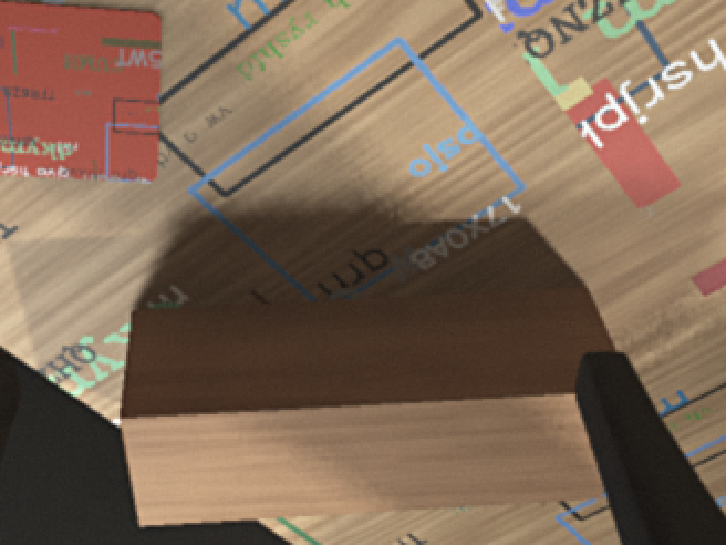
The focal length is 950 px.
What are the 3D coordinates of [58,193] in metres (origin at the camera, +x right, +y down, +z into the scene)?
(-0.089, -0.023, 0.272)

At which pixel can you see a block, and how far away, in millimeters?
(359, 404), 278 millimeters

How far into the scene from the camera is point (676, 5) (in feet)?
0.839

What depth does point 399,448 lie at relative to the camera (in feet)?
0.960

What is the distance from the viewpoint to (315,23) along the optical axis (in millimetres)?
246

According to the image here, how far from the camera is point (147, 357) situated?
0.288m

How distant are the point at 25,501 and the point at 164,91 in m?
0.596

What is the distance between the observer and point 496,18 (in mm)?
252

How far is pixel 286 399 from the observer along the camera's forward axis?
278mm

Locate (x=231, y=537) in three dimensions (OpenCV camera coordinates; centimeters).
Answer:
(-22.5, 44.5, 163.8)

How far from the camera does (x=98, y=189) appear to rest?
272mm

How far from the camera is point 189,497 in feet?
0.976
